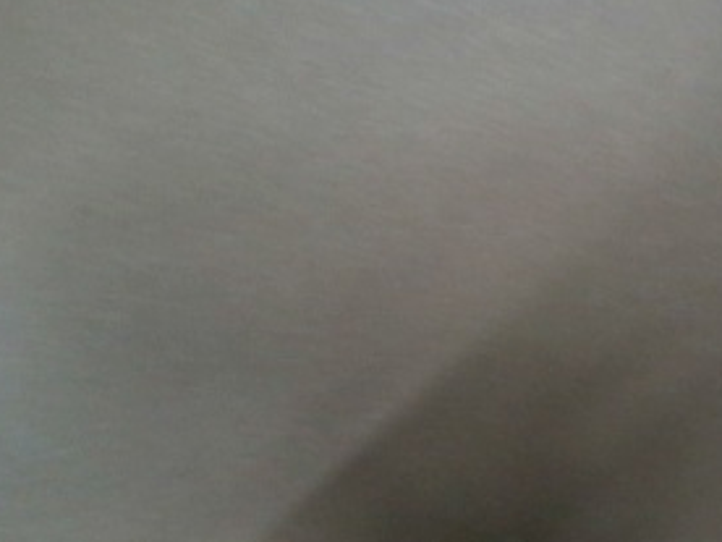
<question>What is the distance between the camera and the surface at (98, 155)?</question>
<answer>Approx. 14.3 cm.</answer>
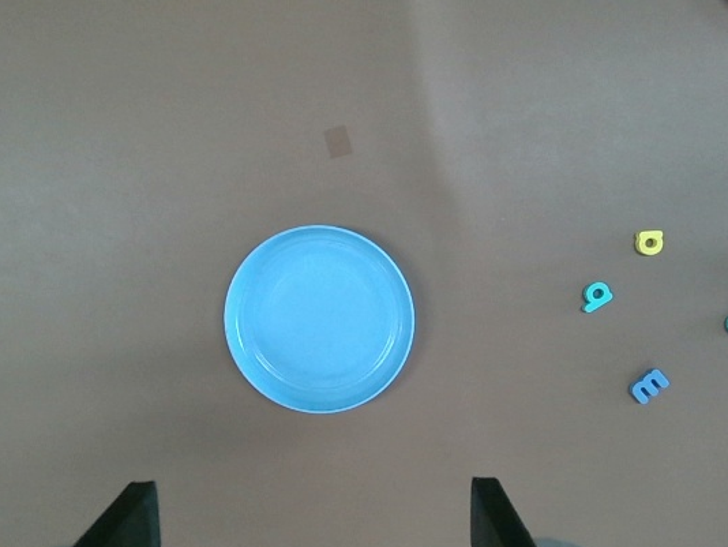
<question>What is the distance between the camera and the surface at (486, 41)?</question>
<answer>Approx. 54.4 cm.</answer>
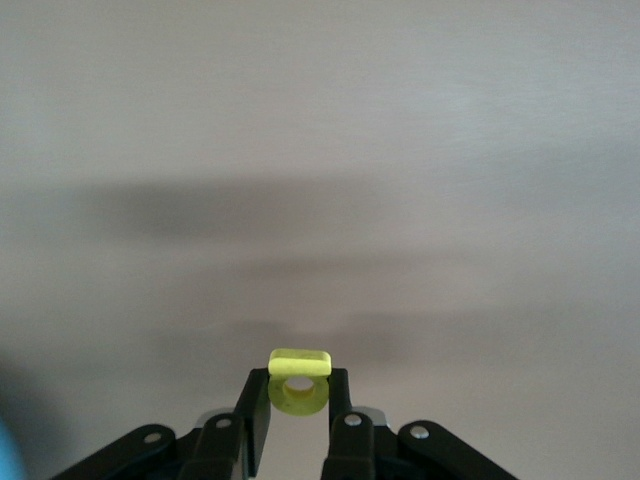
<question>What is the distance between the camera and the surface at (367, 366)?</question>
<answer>Approx. 21.2 cm.</answer>
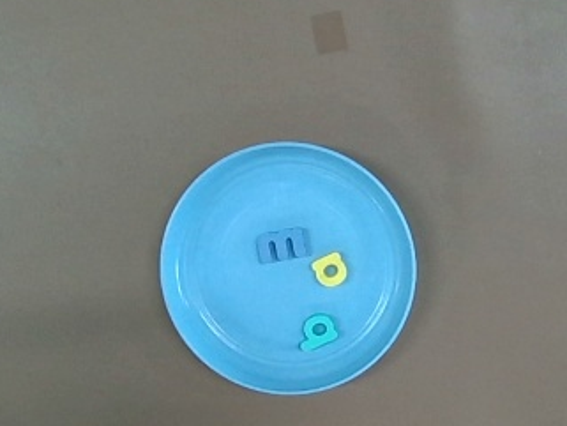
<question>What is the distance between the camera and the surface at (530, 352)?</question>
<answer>Approx. 54.1 cm.</answer>
